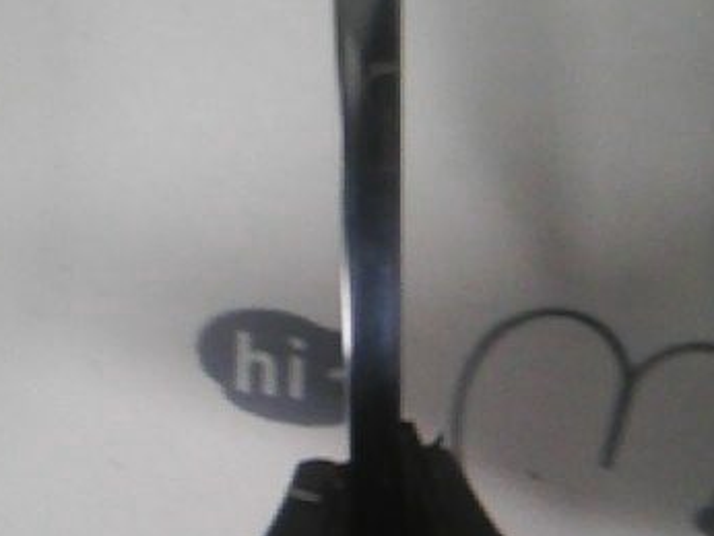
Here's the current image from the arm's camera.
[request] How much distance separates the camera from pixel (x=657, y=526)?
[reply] about 16.0 centimeters
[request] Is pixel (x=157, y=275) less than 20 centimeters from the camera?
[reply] yes
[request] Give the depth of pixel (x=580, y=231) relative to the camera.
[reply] about 15.1 centimeters
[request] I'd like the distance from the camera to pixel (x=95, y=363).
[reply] about 16.5 centimeters
